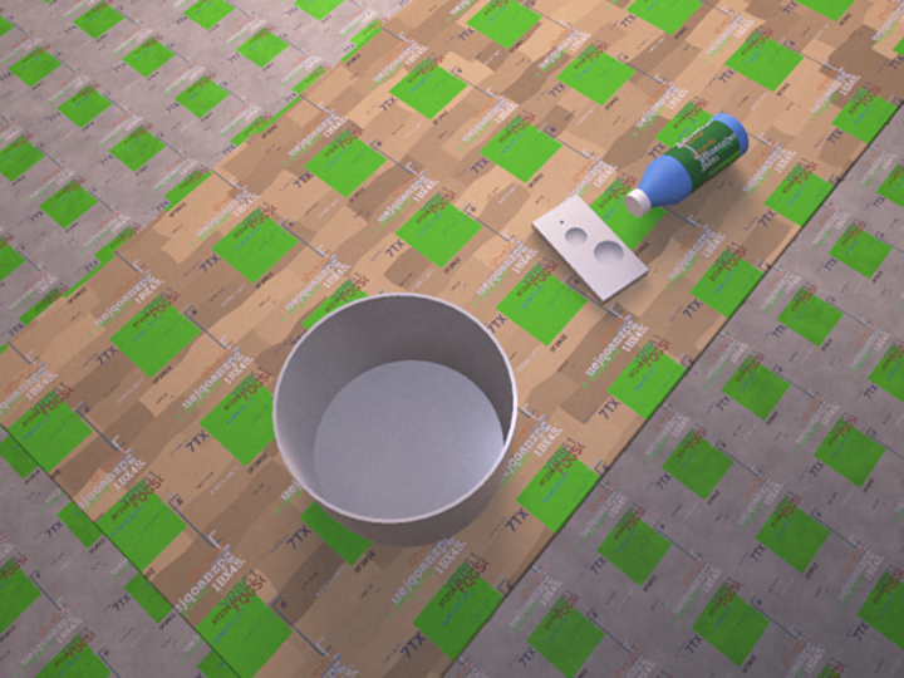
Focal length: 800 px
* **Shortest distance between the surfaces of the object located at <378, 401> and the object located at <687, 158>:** 271 millimeters
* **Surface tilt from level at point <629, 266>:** 1°
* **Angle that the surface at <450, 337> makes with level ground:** 88°
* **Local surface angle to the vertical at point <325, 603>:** 90°
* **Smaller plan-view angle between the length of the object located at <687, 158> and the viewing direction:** 56°
